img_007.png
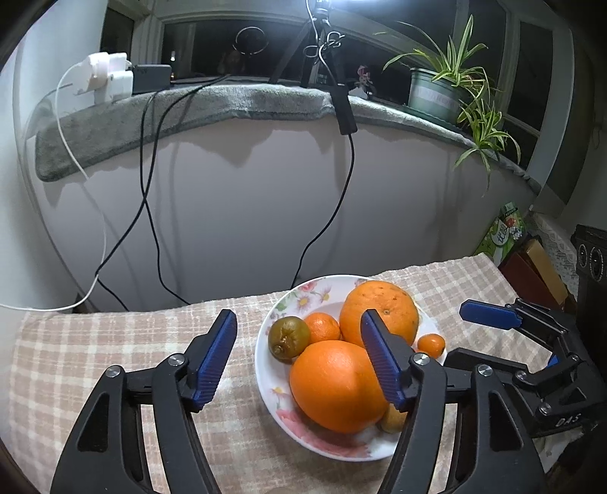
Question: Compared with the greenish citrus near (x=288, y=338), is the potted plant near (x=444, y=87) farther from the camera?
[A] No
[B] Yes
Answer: [B] Yes

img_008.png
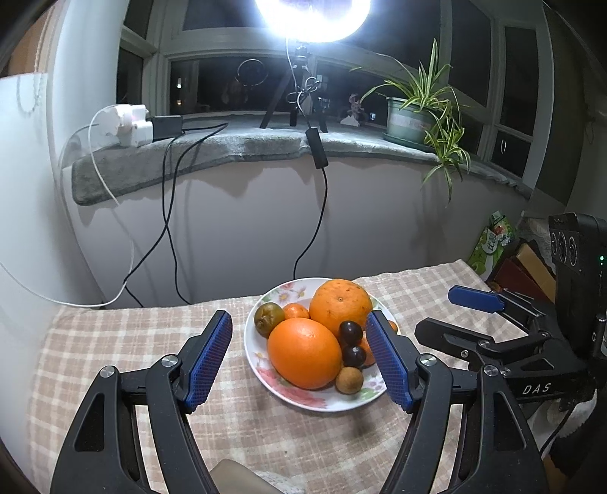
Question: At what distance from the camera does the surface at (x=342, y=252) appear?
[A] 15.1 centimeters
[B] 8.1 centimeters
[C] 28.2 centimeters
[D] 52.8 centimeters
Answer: [D] 52.8 centimeters

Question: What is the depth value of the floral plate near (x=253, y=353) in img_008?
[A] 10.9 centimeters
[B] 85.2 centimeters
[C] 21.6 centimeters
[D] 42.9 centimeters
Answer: [C] 21.6 centimeters

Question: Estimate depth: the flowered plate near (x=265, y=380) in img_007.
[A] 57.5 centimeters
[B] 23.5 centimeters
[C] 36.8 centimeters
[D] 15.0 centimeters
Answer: [D] 15.0 centimeters

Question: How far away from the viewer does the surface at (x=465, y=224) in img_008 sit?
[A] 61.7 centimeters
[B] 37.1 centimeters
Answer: [A] 61.7 centimeters

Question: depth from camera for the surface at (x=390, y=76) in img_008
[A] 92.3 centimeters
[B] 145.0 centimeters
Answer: [A] 92.3 centimeters

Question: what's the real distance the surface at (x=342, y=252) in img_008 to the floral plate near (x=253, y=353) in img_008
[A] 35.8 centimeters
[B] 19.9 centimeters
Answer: [A] 35.8 centimeters

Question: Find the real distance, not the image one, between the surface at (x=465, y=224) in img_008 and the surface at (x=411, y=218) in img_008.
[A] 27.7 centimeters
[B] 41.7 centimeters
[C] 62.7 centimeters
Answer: [A] 27.7 centimeters

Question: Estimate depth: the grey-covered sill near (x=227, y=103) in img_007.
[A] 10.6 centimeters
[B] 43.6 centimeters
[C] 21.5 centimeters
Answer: [C] 21.5 centimeters

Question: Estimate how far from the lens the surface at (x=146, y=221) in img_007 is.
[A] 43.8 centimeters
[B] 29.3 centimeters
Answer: [B] 29.3 centimeters

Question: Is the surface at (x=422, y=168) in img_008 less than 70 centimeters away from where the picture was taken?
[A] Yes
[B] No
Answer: [A] Yes

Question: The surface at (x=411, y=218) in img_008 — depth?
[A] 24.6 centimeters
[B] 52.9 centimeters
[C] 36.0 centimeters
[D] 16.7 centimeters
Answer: [B] 52.9 centimeters

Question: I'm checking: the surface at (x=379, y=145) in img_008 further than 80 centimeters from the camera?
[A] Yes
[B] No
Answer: [B] No

